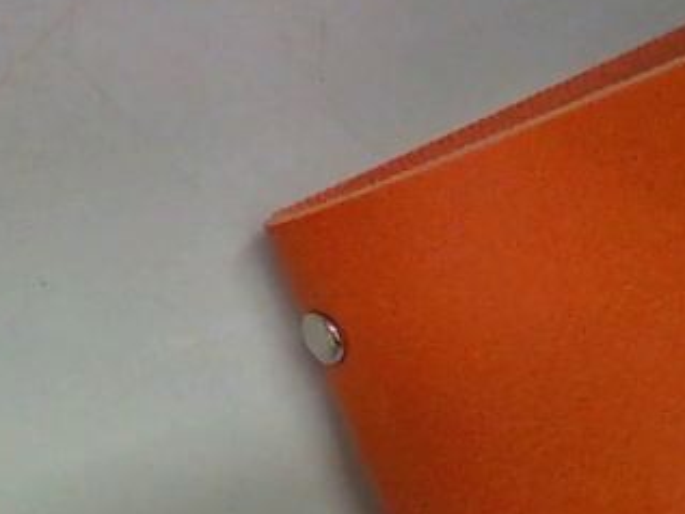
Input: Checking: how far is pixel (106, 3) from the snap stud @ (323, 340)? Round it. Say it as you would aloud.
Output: four centimetres
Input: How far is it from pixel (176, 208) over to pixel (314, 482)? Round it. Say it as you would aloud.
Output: four centimetres
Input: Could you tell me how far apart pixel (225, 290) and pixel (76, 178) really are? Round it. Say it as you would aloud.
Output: two centimetres
